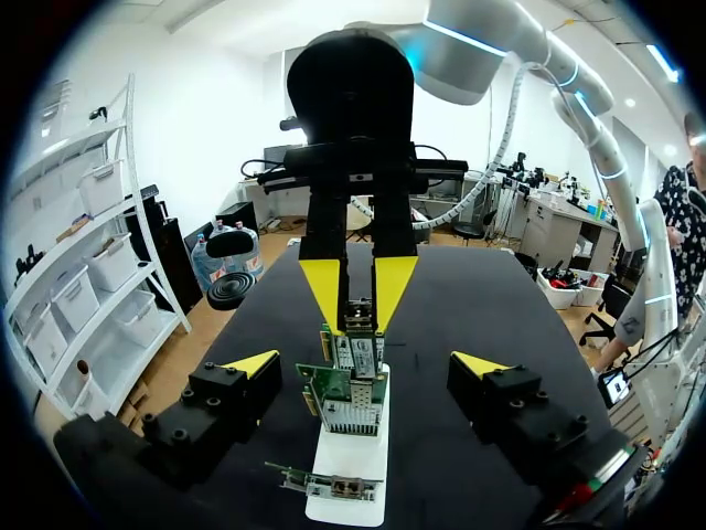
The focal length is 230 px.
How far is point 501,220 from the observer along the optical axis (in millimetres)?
2442

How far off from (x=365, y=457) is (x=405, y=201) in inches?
10.18

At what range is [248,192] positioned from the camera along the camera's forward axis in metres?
2.59

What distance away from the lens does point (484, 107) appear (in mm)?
2073

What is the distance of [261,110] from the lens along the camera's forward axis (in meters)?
2.46

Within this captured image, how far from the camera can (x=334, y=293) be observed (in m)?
0.14

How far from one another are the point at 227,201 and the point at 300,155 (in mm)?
2754

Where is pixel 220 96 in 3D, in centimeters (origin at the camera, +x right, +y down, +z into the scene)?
(-159.8, -192.6, 165.7)

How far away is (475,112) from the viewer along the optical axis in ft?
7.01

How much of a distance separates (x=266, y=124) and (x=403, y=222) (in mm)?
3497

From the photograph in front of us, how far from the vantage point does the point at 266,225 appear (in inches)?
114.83

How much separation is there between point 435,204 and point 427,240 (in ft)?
2.04

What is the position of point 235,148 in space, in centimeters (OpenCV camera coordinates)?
(-154.1, -145.7, 220.1)

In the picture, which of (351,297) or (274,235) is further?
(274,235)

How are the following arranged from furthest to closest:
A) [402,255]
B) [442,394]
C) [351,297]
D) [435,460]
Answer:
[351,297]
[442,394]
[435,460]
[402,255]

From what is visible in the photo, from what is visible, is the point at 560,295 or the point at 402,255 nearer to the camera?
the point at 402,255

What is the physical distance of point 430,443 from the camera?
211 millimetres
